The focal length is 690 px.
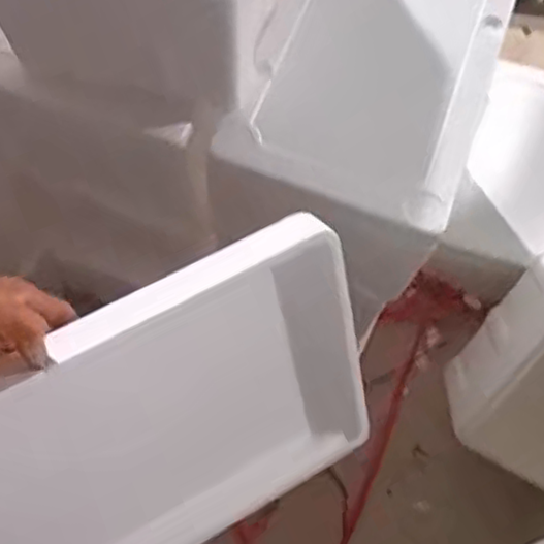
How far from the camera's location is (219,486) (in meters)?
0.679

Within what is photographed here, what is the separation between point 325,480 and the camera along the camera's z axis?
1.147 meters

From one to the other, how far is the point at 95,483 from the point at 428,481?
79.8cm

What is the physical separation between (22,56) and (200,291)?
392mm

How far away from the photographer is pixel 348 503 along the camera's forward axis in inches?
47.52

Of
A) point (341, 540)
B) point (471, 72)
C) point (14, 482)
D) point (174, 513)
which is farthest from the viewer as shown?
point (341, 540)

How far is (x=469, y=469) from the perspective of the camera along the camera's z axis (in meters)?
1.172

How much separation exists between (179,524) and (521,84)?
96.3 cm

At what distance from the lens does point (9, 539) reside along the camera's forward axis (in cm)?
52.0

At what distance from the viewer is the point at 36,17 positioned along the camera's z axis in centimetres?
66.6

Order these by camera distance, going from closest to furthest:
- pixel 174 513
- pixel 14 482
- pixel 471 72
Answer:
pixel 14 482, pixel 174 513, pixel 471 72

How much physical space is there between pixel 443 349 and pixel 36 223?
751 mm

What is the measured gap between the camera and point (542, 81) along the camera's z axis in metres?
1.238

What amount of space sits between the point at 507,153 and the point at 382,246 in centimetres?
55.5

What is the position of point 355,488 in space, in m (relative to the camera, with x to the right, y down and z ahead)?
(0.137, 0.362, 1.217)

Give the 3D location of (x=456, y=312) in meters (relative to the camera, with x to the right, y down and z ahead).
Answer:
(0.328, 0.068, 1.279)

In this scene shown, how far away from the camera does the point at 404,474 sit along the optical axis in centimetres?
121.1

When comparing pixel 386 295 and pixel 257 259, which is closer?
pixel 257 259

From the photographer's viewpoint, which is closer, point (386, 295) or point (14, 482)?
point (14, 482)

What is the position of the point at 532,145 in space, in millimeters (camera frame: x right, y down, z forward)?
(430, -215, 1170)

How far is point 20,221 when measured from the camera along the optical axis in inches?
35.97

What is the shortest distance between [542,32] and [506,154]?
581 mm
